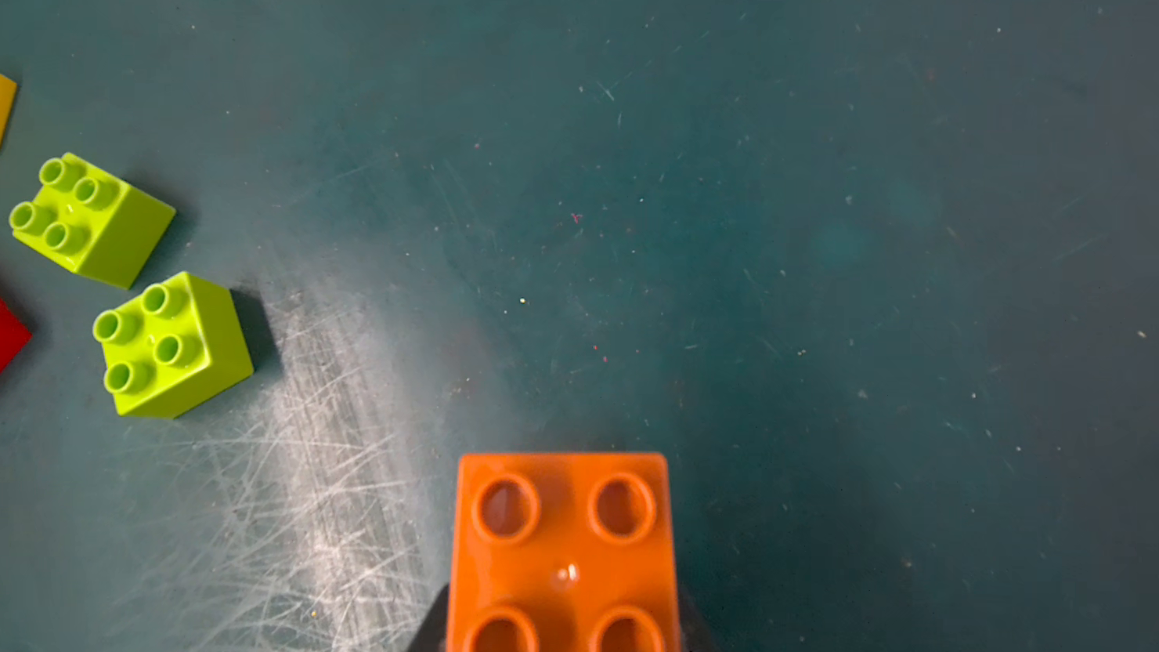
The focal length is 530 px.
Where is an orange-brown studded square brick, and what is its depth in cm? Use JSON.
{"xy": [564, 629], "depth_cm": 6.7}
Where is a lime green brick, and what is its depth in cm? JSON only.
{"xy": [94, 224], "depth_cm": 17.9}
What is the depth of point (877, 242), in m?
0.165
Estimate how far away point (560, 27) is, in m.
0.201
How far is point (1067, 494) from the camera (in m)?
0.142
